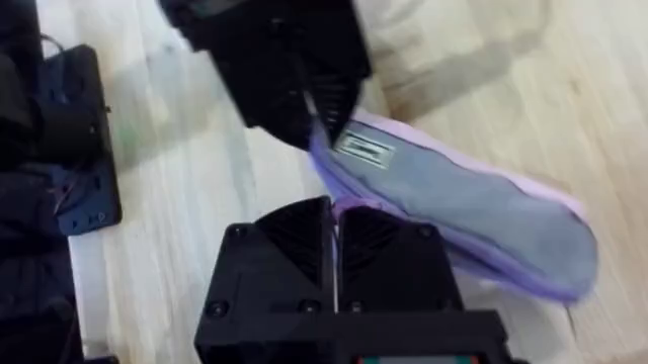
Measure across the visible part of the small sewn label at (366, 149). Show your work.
Physical span ≈ 4.0 cm
Edge pixels: (340, 139), (391, 159)
Span in the image = √((391 - 340)² + (159 - 139)²) = 55 px
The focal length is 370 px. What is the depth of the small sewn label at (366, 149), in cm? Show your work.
Distance = focal length · physical span / span in the image = 370 · 4.0 / 55 = 26.9 cm
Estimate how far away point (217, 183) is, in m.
0.361
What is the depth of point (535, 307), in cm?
28.8
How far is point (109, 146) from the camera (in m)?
0.392
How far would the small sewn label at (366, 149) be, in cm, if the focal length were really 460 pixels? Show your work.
Distance = focal length · physical span / span in the image = 460 · 4.0 / 55 = 33.5 cm
